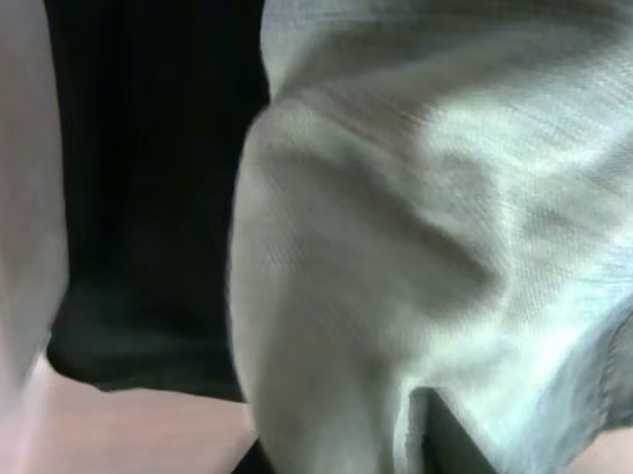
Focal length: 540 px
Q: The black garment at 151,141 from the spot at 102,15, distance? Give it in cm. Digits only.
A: 4.0
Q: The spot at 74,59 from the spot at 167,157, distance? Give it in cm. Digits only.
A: 4.0
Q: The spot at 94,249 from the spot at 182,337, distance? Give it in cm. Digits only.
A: 5.1
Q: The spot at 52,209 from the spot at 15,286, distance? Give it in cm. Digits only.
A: 3.7
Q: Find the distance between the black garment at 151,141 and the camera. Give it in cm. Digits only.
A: 18.7
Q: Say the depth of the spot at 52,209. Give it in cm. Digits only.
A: 19.6
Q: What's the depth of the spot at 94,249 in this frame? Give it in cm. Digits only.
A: 20.8
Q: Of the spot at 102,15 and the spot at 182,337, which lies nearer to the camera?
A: spot at 102,15
